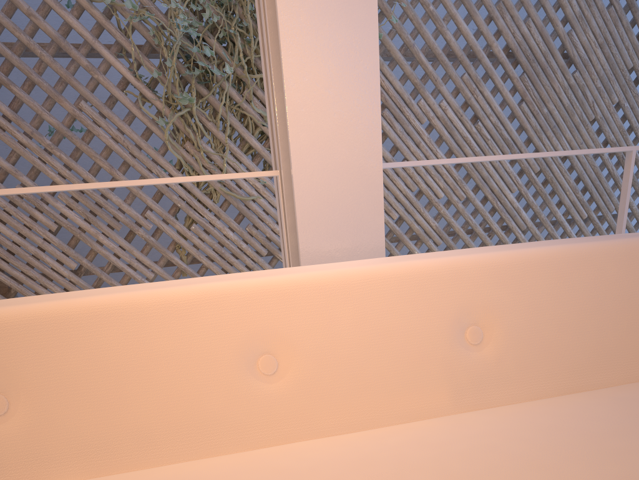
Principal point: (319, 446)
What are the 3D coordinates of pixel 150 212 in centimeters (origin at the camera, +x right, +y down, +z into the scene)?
(-70, -96, 212)

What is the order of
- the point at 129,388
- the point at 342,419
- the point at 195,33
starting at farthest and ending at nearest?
the point at 195,33 > the point at 342,419 > the point at 129,388

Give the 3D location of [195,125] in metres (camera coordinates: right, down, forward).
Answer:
(-0.50, -1.28, 2.05)

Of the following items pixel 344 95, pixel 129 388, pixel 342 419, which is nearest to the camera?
pixel 129 388

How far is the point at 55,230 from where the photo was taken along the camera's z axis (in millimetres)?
2073

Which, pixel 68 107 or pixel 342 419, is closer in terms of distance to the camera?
pixel 342 419

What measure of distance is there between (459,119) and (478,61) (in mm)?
276

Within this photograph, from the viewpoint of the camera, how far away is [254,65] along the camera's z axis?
2081 mm

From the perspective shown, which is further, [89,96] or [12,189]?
[89,96]

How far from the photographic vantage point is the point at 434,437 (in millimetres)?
458

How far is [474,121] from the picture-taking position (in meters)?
2.53

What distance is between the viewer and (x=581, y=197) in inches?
111

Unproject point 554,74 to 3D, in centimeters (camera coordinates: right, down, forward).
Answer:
(117, -184, 255)

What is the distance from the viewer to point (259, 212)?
7.44ft

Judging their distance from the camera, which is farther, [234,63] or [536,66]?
[536,66]

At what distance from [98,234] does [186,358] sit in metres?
1.94

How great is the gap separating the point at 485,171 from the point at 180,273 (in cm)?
160

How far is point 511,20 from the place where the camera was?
2.37m

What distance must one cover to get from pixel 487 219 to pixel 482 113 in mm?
473

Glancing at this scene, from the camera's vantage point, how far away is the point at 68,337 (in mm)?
457

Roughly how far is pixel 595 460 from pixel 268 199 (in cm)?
222

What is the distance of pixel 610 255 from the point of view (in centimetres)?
57

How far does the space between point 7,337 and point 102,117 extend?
6.68 feet
